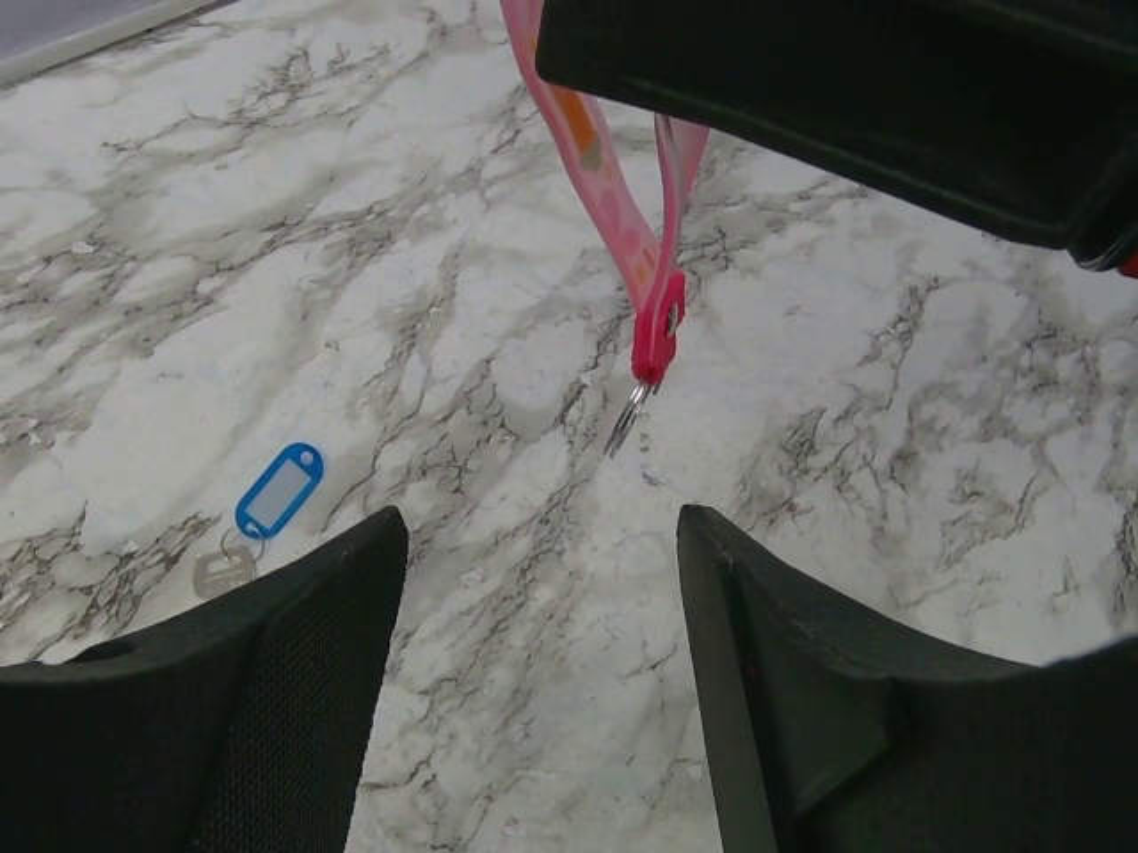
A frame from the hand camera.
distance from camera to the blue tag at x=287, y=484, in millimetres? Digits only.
315

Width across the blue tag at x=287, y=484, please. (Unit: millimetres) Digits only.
21

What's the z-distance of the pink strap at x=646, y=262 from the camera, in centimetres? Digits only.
13.7

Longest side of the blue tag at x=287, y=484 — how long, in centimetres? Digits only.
4.7

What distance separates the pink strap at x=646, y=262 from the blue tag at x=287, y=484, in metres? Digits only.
0.236

